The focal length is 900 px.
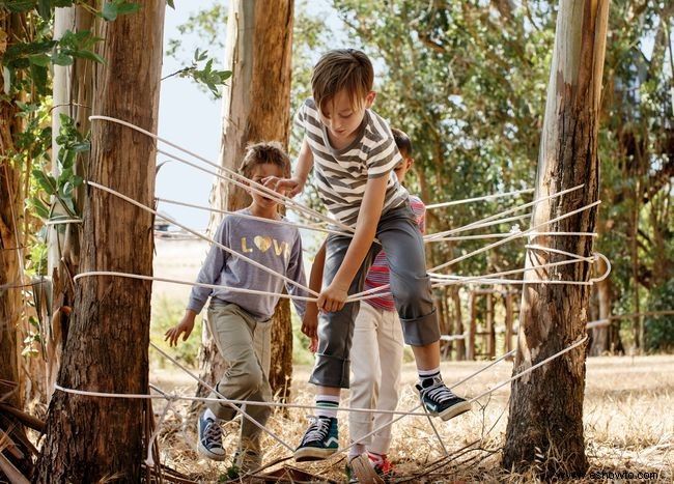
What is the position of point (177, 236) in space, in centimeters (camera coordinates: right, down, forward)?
(-49, -2, 279)

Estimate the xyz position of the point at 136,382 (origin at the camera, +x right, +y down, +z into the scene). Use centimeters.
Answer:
(-47, 33, 212)

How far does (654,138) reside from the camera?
9.90 meters

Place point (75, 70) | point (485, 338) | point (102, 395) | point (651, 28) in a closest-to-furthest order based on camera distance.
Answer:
point (102, 395), point (75, 70), point (651, 28), point (485, 338)

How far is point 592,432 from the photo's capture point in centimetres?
319

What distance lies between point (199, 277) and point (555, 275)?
1099 millimetres

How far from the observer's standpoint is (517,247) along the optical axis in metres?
10.6

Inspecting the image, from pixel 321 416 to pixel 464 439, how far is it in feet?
3.33

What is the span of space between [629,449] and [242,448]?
4.29 feet

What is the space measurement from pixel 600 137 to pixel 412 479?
7.05 m

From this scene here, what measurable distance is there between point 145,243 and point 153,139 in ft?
0.82

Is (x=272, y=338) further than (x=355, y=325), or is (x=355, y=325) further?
(x=272, y=338)

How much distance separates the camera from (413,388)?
3957 mm

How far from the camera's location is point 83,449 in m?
2.05

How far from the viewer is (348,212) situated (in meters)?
2.59

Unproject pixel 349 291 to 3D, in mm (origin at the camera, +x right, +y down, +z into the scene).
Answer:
(38, 145, 2617)

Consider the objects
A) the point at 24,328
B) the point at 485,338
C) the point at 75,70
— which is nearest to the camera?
the point at 75,70

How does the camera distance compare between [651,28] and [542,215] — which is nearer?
[542,215]

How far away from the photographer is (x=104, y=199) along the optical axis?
210 cm

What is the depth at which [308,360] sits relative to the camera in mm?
11227

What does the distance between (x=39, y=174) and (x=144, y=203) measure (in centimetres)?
33

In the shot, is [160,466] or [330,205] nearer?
[160,466]

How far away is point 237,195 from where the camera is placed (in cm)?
376
